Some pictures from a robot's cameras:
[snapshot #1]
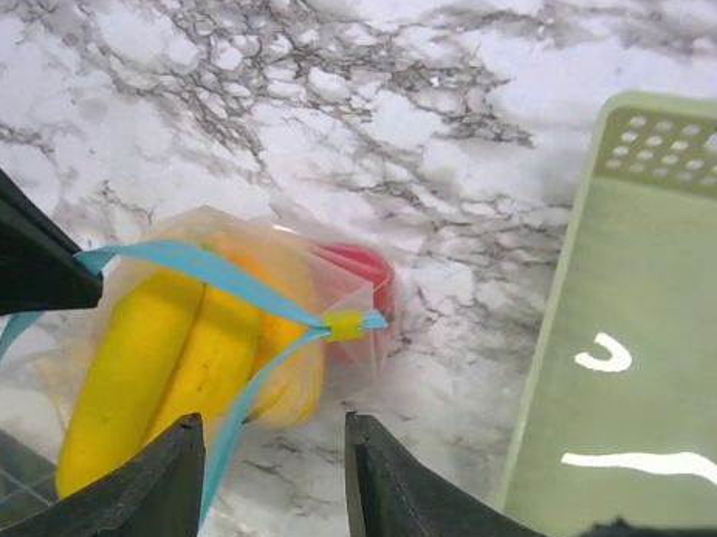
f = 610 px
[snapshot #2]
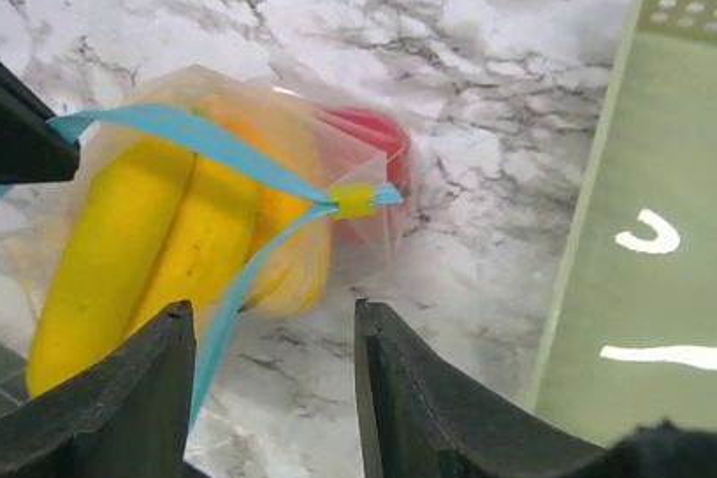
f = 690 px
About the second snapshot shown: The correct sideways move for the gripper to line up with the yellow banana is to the left.
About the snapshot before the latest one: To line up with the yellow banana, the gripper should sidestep left.
